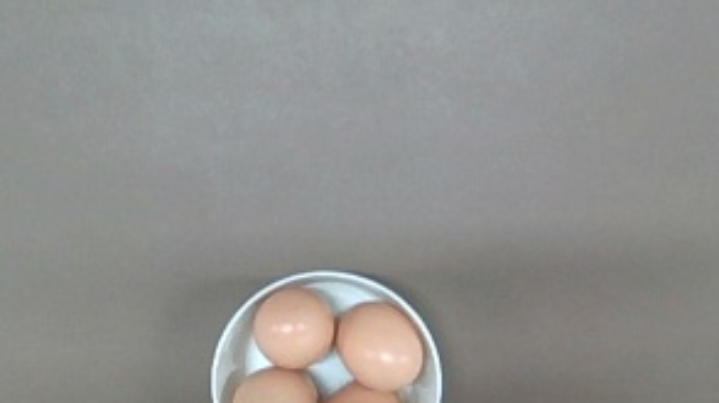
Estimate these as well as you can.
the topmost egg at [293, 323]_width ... 1.6 inches
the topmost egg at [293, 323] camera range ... 18.9 inches
